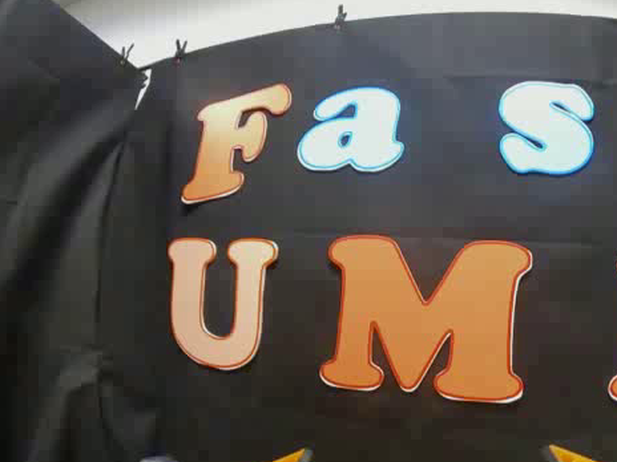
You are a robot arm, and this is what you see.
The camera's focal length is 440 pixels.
Depth reading at point (x=218, y=276), in mm? -> roughly 990mm
How much larger is the depth of point (x=166, y=12) than that of point (x=596, y=44), in mm? -> roughly 820mm
Say which is more distant from the camera: point (x=560, y=409) or point (x=463, y=92). -> point (x=463, y=92)
